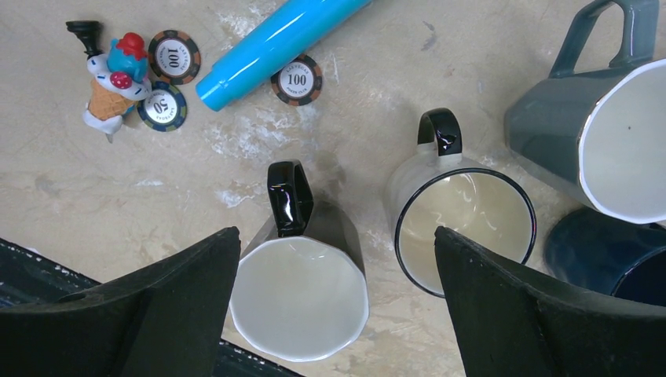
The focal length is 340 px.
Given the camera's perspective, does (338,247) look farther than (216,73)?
No

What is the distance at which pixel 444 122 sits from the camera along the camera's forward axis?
20.6cm

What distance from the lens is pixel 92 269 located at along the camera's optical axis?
1.049 ft

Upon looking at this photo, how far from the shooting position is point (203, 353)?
110mm

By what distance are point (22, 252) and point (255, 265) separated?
0.898 feet

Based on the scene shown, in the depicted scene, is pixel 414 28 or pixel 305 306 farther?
pixel 414 28

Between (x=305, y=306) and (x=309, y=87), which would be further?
(x=309, y=87)

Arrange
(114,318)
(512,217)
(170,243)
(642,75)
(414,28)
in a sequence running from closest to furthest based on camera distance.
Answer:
(114,318) < (642,75) < (512,217) < (414,28) < (170,243)

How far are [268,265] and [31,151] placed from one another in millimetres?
251

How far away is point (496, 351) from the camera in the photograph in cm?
9.4

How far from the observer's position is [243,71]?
0.786ft

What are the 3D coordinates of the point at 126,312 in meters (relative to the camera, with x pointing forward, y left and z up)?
(0.072, 0.045, -0.025)

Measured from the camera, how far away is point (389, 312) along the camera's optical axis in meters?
0.331

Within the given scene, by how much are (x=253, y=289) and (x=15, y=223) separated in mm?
268

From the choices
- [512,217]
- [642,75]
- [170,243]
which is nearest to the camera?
[642,75]

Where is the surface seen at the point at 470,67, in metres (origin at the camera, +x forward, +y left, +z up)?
(0.264, -0.102, 0.098)

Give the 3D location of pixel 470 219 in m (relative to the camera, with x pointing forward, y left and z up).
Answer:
(0.297, -0.114, -0.023)

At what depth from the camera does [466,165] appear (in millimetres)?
204

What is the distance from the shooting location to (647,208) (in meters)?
0.184

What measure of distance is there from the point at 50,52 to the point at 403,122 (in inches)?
11.09

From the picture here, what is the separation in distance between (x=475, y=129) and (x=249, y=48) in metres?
0.186

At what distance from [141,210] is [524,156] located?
1.028ft

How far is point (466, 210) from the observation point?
0.978 ft
